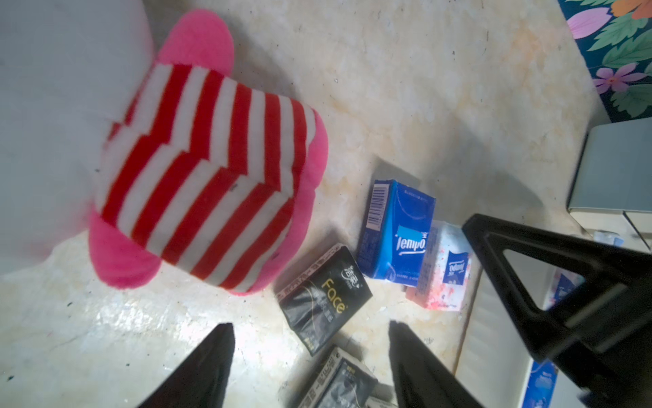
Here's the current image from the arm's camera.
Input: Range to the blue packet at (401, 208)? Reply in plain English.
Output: That's 0.177 m.
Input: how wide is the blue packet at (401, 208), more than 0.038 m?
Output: Yes
